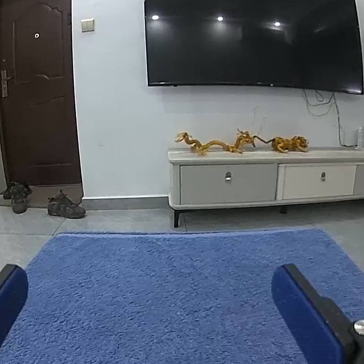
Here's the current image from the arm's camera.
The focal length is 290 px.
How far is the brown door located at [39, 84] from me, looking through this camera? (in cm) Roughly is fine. ~228 centimeters
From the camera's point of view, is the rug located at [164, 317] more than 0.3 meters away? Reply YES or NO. YES
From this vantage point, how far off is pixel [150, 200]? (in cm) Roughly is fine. ~196 centimeters
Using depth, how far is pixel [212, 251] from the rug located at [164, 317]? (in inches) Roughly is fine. ~8 inches
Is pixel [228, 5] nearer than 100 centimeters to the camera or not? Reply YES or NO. NO
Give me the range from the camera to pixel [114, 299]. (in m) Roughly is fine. ~0.40 meters
